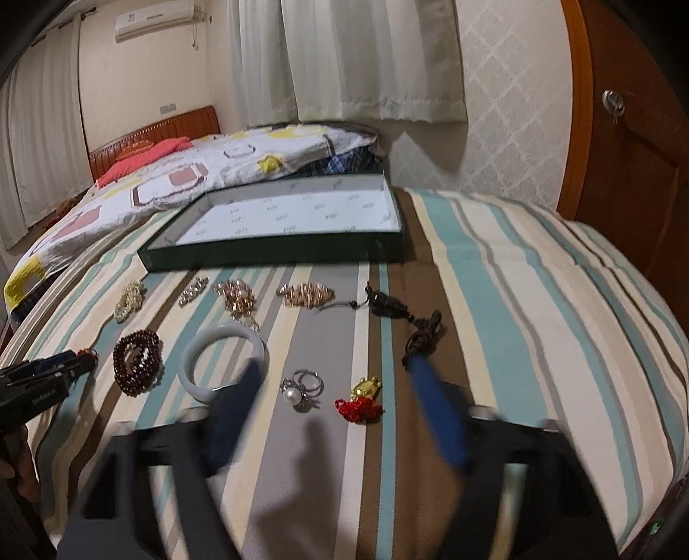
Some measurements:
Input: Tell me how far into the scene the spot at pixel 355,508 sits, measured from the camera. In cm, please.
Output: 10.0
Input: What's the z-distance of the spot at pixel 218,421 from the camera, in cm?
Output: 7.3
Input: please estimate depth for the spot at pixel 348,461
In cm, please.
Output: 12.2
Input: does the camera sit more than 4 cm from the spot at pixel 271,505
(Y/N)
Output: Y.
